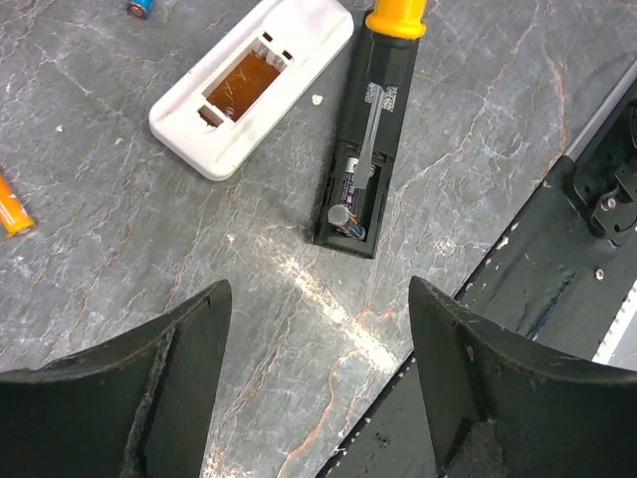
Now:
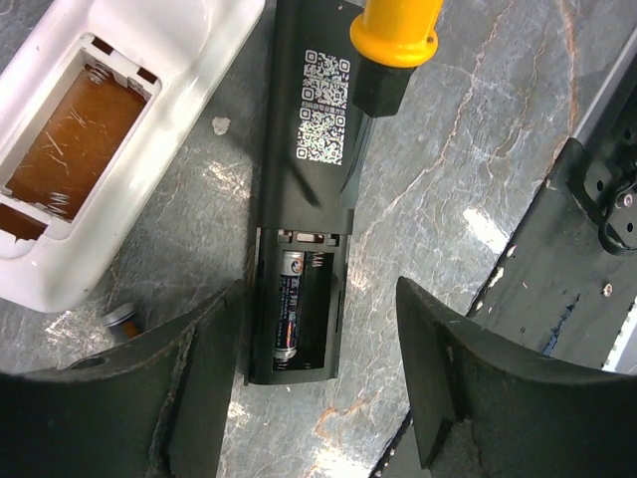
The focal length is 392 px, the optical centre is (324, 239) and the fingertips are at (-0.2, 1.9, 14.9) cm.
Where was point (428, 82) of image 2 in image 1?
[452, 97]
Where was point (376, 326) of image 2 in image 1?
[407, 255]
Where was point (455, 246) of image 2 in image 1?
[469, 212]
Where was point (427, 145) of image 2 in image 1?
[450, 138]
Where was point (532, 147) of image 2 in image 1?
[531, 155]
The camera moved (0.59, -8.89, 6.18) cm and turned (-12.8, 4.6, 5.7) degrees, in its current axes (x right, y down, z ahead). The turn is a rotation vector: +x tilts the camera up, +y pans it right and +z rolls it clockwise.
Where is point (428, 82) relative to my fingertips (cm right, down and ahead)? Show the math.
Same point in image 1: (452, 97)
Lens distortion: small
Corrected for the turn = (452, 97) rotated by (12.8, -4.6, -5.7) degrees = (410, -20)
Parallax in y = -20 - 82 = -102 px
Pixels from centre = -20 - 239 = -259 px
Depth = (focal length * move down - pixels from centre * move ahead) / parallax = (392 * (-8.89) - (-259) * 6.18) / (-102) = (-3484.88 - (-1600.62)) / (-102) = -1884.26 / (-102) = 18.5 cm
Right of the camera = (x - centre x) * depth / focal length = (428 - 324) * 18.5 / 392 = 4.9 cm
Down from the camera = (y - centre y) * depth / focal length = (82 - 239) * 18.5 / 392 = -7.4 cm
From the fingertips = (right, down, depth) - fingertips = (4.9, -7.4, 18.5) - (-0.2, 1.9, 14.9) = (5.1, -9.3, 3.6) cm
Between the fingers? no
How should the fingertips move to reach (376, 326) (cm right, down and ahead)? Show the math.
Same point in image 1: (407, 255)
Lens distortion: small
Corrected for the turn = (407, 255) rotated by (12.8, -4.6, -5.7) degrees = (373, 160)
Parallax in y = 160 - 326 = -166 px
Pixels from centre = 160 - 239 = -79 px
Depth = (focal length * move down - pixels from centre * move ahead) / parallax = (392 * (-8.89) - (-79) * 6.18) / (-166) = (-3484.88 - (-488.22)) / (-166) = -2996.66 / (-166) = 18.1 cm
Right of the camera = (x - centre x) * depth / focal length = (376 - 324) * 18.1 / 392 = 2.4 cm
Down from the camera = (y - centre y) * depth / focal length = (326 - 239) * 18.1 / 392 = 4.0 cm
From the fingertips = (right, down, depth) - fingertips = (2.4, 4.0, 18.1) - (-0.2, 1.9, 14.9) = (2.6, 2.1, 3.2) cm
Between the fingers? no
